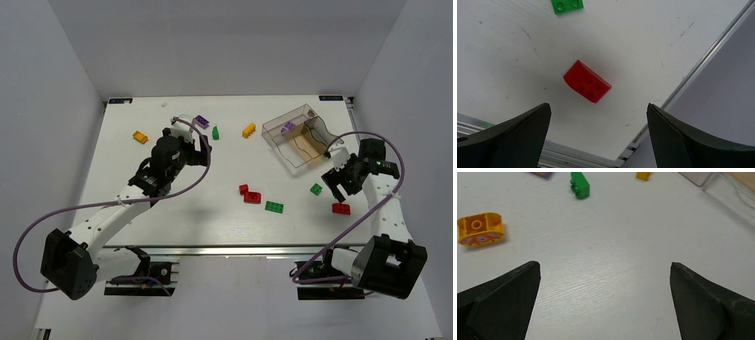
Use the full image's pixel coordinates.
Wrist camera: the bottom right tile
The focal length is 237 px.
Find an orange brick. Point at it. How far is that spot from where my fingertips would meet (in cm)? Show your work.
Where the fingertips would meet: pixel (603, 267), depth ≈ 14.9 cm
Orange brick: pixel (479, 228), depth ≈ 33.9 cm
Forward = object depth − fingertip depth = 33.9 − 14.9 = 19.0 cm
Right of the fingertips ≈ -18.6 cm
Down from the fingertips ≈ -3.4 cm
Distance = √(forward² + right² + down²) = √(19.0² + (-18.6)² + (-3.4)²) = 26.8 cm
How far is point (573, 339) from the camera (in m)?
0.334
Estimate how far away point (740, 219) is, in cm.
44.6
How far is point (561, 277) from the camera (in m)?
0.365
